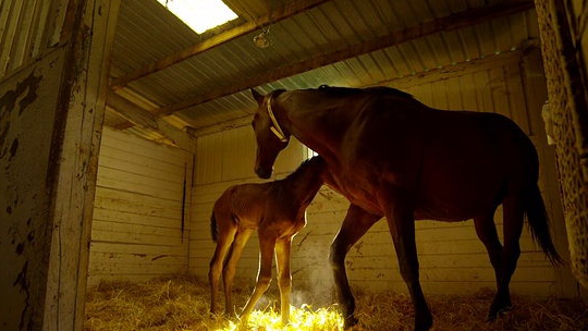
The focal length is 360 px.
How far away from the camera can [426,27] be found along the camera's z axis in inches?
189

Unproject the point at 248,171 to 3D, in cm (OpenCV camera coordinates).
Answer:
(-100, 13, 784)

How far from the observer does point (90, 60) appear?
1.65m

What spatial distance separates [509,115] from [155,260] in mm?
7136

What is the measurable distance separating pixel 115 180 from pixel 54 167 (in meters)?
6.33

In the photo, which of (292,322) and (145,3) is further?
(145,3)

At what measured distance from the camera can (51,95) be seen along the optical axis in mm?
1579

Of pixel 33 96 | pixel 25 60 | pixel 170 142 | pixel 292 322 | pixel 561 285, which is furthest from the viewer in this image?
pixel 170 142

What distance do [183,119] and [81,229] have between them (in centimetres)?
743

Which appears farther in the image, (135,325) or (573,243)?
(135,325)

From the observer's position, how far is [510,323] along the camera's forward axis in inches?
99.7

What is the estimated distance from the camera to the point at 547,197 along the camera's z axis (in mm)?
5006

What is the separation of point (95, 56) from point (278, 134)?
2.03 m

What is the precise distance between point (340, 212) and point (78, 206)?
17.8ft

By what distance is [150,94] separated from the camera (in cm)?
719

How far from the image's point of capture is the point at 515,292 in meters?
4.89

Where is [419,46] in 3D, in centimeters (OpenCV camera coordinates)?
(196, -186, 565)

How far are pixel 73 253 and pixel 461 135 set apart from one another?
2.54 m

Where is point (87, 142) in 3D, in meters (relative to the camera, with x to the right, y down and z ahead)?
(-0.93, -0.10, 1.58)

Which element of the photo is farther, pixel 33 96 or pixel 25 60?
pixel 25 60

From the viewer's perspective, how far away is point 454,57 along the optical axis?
5.94 metres

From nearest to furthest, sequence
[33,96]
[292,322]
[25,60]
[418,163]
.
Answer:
[33,96] → [25,60] → [418,163] → [292,322]

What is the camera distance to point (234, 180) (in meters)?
7.98
